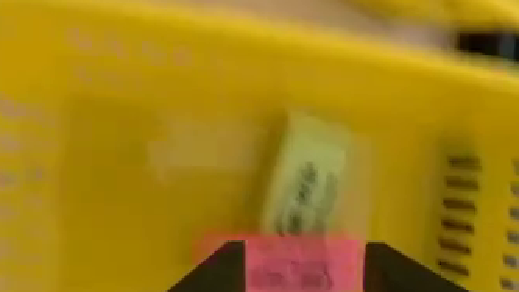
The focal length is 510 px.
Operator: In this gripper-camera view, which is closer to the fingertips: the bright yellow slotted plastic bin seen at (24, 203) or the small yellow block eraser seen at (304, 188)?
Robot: the small yellow block eraser
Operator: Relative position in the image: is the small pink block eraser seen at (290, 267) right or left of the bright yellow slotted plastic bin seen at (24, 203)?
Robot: right
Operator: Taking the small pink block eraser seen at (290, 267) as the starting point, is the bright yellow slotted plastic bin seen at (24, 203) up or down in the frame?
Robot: up
